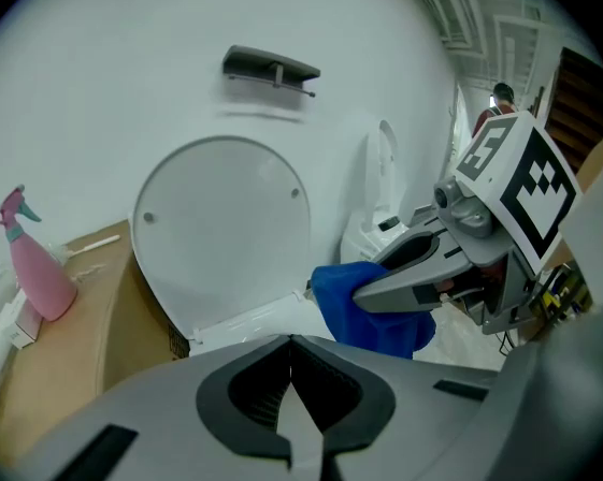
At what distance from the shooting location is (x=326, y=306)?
0.562ft

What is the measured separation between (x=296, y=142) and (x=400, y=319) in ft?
2.13

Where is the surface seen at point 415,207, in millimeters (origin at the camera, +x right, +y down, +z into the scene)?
(1358, -408, 1744)

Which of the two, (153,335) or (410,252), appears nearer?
(410,252)

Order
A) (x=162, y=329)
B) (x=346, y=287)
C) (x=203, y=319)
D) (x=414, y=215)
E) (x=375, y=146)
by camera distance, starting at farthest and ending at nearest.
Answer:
(x=414, y=215), (x=375, y=146), (x=203, y=319), (x=162, y=329), (x=346, y=287)

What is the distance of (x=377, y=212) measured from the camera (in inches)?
34.08

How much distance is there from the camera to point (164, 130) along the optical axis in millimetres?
320

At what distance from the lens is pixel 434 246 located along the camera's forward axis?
4.39 inches

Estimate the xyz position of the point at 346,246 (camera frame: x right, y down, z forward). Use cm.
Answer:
(25.8, 3.2, 91.7)

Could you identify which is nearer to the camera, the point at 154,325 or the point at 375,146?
the point at 154,325

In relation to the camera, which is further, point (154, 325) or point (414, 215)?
point (414, 215)

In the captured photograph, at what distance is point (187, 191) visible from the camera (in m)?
0.23

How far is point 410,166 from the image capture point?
1.25m

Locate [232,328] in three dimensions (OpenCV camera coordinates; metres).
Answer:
(-0.171, 0.218, 0.352)

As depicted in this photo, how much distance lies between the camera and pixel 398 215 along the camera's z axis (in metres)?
0.99

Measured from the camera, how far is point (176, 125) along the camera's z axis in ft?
1.10

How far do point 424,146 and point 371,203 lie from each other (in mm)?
1279

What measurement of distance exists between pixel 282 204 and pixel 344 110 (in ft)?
2.12

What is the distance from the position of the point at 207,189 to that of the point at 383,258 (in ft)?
0.91

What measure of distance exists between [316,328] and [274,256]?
0.23 metres

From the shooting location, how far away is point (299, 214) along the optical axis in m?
0.37

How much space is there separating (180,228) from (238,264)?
0.453ft

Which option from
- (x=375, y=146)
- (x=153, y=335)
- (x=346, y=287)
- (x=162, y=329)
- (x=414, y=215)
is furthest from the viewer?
(x=414, y=215)
